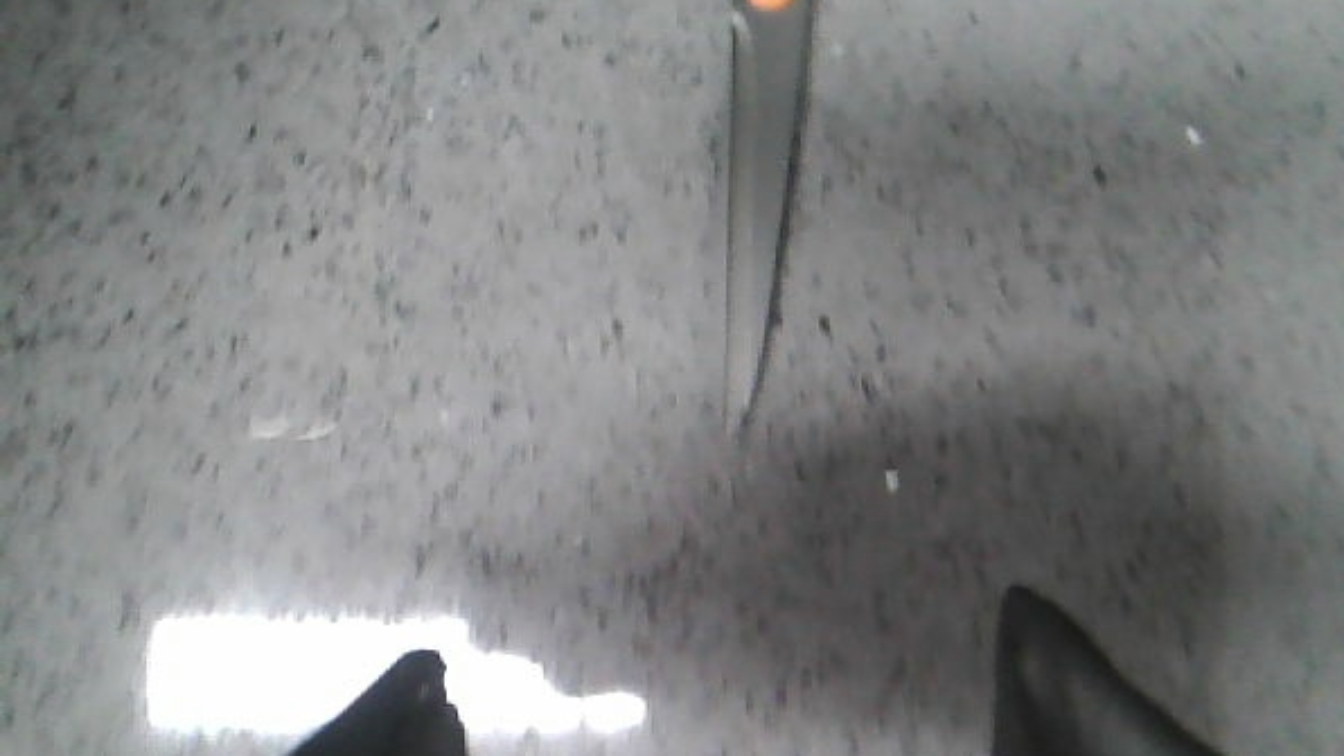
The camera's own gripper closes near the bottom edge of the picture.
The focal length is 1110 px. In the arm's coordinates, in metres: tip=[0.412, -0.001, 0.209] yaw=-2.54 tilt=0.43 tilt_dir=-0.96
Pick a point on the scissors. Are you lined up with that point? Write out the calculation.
Scissors: pixel (758, 183)
Where the gripper would land: (742, 623)
Error right in the image ~ 0.005 m
Error up in the image ~ 0.081 m
Image right, in the arm's axes = (cos(yaw), sin(yaw)) = (cos(-2.54), sin(-2.54)) = (-0.824, -0.566)
Image up, in the arm's axes = (-sin(yaw), cos(yaw)) = (0.566, -0.824)
Move = error right * image right + error up * image up = 0.005 * (-0.824, -0.566) + 0.081 * (0.566, -0.824) = (0.042, -0.070) m
Target = tip + move = (0.412, -0.001) + (0.042, -0.070) = (0.454, -0.071) m
Length of the move = sqrt(0.042**2 + (-0.070)**2) = 0.082 m
Lined up (within 0.02 m)? 0.082 >= 0.02, so no
